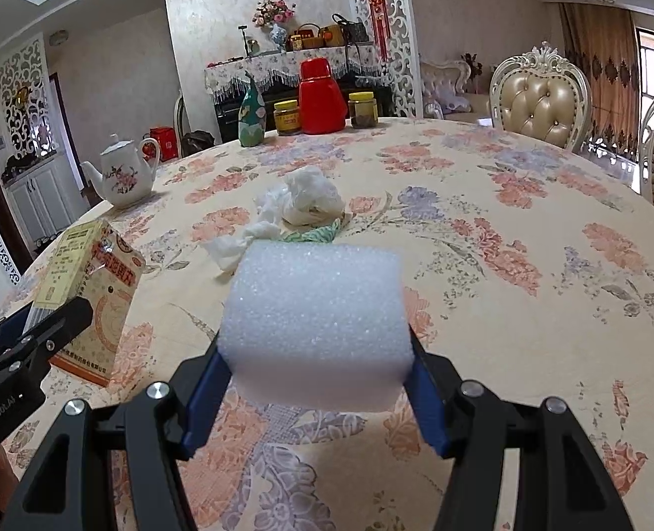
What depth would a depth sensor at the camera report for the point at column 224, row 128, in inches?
88.4 inches
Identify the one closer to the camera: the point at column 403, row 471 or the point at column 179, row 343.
the point at column 403, row 471
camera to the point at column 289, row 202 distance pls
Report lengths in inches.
14.5 inches
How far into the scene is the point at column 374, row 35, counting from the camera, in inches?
88.1 inches
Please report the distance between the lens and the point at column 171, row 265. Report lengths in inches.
13.8 inches
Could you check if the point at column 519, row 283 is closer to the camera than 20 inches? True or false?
true
